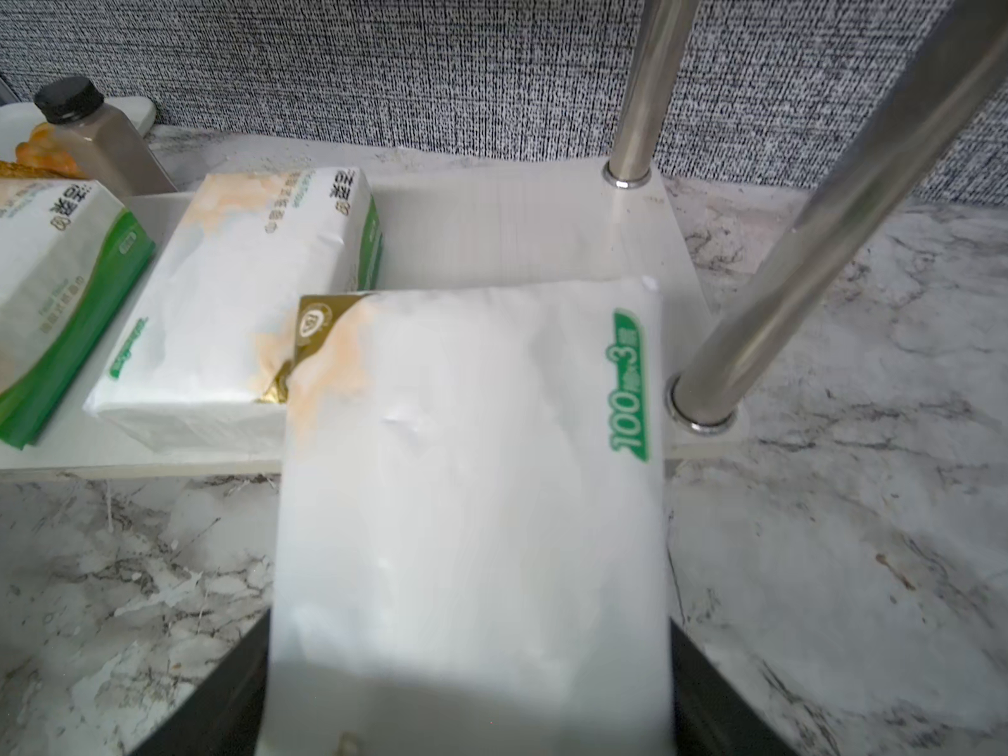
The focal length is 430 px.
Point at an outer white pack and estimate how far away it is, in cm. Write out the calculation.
Pixel: (274, 239)
Opposite edges: (164, 450), (324, 168)
Size in pixels = √((324 − 164)² + (450 − 168)²) = 324 px
True size ≈ 15.0 cm
Distance = focal length × true size / size in pixels = 430 × 15.0 / 324 = 19.9 cm
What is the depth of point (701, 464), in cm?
25.0
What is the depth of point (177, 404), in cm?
16.5
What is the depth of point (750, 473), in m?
0.245
